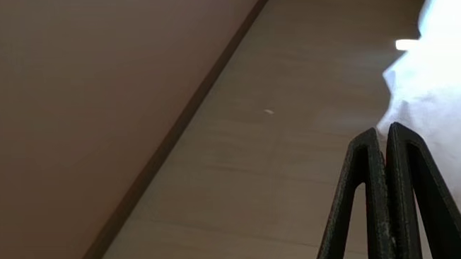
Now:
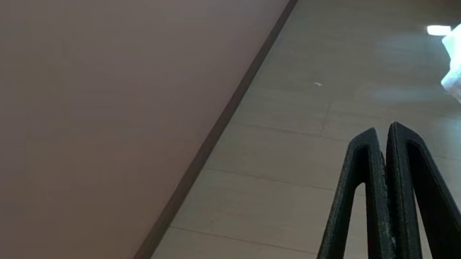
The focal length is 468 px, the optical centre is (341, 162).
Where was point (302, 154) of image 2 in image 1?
[243, 196]
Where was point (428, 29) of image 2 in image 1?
[397, 43]
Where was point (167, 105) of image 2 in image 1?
[67, 157]
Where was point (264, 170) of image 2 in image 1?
[199, 217]
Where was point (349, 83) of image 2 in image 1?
[305, 109]
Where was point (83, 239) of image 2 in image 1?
out of view
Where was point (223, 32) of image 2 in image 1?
[149, 64]
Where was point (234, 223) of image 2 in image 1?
out of view
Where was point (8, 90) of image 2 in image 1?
out of view
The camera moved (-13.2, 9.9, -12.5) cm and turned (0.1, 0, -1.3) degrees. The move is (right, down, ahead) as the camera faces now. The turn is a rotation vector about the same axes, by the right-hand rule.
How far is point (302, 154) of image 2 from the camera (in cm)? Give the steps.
Match in image 1: (243, 196)
Lens distortion: small
Corrected for the turn = (243, 196) rotated by (-0.1, 0, 1.3) degrees = (242, 195)
Shift in x = 242 − 302 = -60 px
Pixels from centre = 242 − 341 = -99 px
Depth = (focal length × move right − pixels from centre × move ahead) ÷ shift = (468 × (-13.2) − (-99) × (-12.5)) ÷ (-60) = (-6177.6 − 1237.5) ÷ (-60) = -7415.1 ÷ (-60) = 123.6 cm
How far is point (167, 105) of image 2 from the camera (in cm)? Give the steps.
Match in image 1: (67, 157)
Lens distortion: small
Corrected for the turn = (67, 157) rotated by (-0.1, 0, 1.3) degrees = (67, 152)
Shift in x = 67 − 167 = -100 px
Pixels from centre = 67 − 341 = -274 px
Depth = (focal length × move right − pixels from centre × move ahead) ÷ shift = (468 × (-13.2) − (-274) × (-12.5)) ÷ (-100) = (-6177.6 − 3425) ÷ (-100) = -9602.6 ÷ (-100) = 96.0 cm
